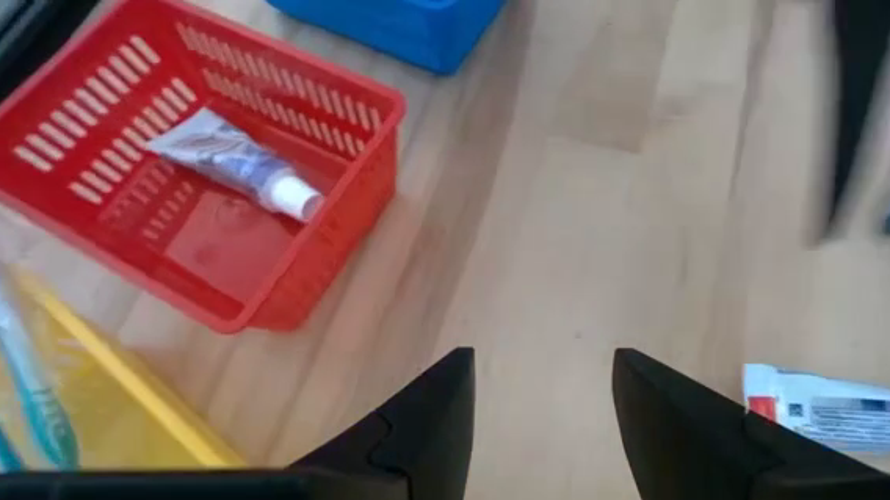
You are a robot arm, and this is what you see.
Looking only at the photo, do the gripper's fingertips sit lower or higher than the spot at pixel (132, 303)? lower
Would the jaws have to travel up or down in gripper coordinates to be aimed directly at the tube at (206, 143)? up
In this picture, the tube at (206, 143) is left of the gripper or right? left
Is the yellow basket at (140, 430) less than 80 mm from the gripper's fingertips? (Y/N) N
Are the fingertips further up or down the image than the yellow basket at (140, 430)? up
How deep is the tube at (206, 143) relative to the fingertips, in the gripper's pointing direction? 16.0 cm
